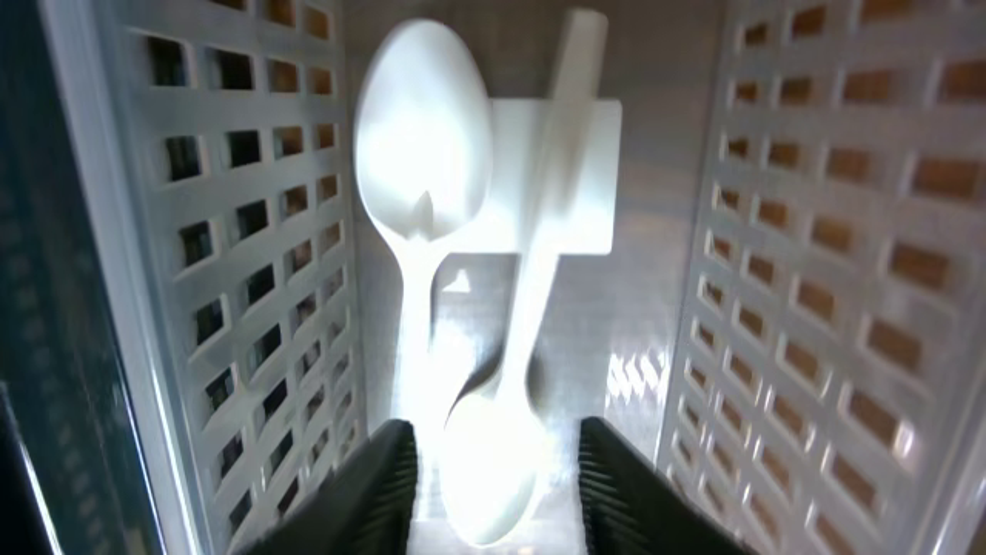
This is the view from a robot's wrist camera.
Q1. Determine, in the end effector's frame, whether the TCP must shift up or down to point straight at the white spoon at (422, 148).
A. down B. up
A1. B

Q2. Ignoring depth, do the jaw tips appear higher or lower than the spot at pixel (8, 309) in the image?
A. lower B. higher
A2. A

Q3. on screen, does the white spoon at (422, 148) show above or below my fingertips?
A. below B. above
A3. B

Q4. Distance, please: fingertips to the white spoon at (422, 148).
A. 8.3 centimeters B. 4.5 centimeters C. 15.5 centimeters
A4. A

